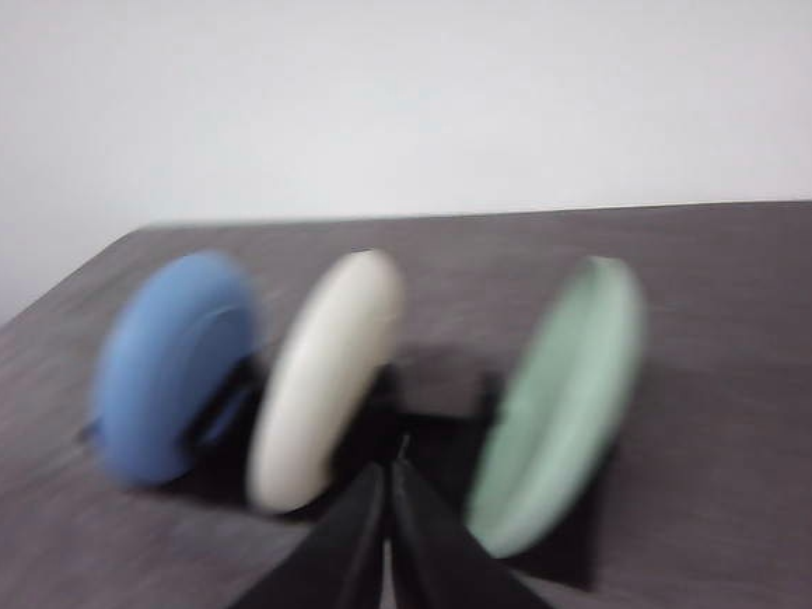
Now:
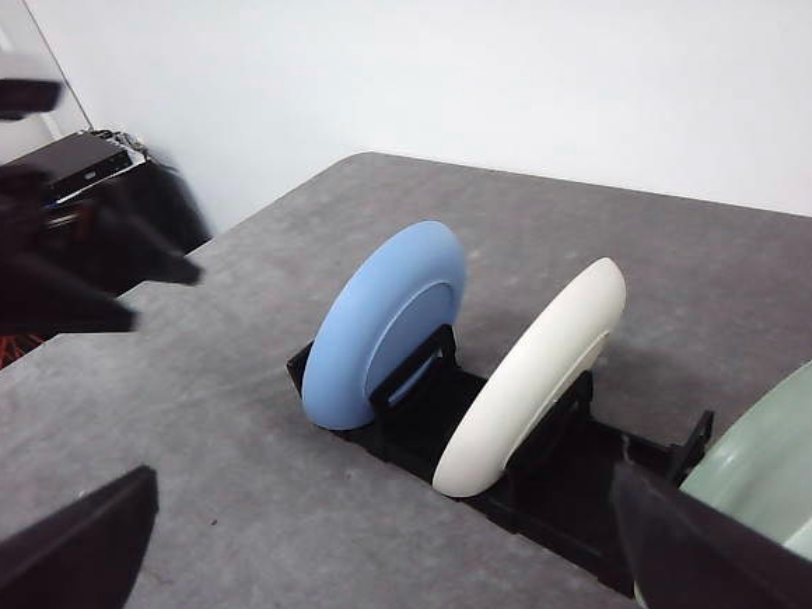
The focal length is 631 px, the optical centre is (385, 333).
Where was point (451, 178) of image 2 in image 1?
[241, 231]
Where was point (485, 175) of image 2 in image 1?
[273, 223]
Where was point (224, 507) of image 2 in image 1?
[38, 607]
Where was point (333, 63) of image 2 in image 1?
[97, 138]
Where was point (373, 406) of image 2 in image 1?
[186, 452]
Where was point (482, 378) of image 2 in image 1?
hidden
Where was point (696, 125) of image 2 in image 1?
[441, 145]
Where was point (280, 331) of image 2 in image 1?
[80, 410]
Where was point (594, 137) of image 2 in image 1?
[361, 171]
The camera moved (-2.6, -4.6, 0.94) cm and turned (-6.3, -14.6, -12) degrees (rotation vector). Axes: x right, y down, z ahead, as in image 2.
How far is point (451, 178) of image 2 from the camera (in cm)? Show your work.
Same point in image 1: (241, 231)
Lens distortion: small
Corrected for the turn = (241, 231) rotated by (6.3, 14.6, 12) degrees = (433, 150)
Parallax in y = 150 - 178 = -28 px
Pixels from centre = 150 - 333 = -183 px
Depth = (focal length * move down - pixels from centre * move ahead) / parallax = (631 * (-4.6) - (-183) * 0.94) / (-28) = (-2902.6 - (-172.02)) / (-28) = -2730.58 / (-28) = 97.5 cm
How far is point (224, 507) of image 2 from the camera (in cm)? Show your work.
Same point in image 1: (38, 607)
Lens distortion: small
Corrected for the turn = (38, 607) rotated by (6.3, 14.6, 12) degrees = (197, 454)
Parallax in y = 454 - 507 = -53 px
Pixels from centre = 454 - 333 = 121 px
Depth = (focal length * move down - pixels from centre * move ahead) / parallax = (631 * (-4.6) - 121 * 0.94) / (-53) = (-2902.6 - 113.74) / (-53) = -3016.34 / (-53) = 56.9 cm
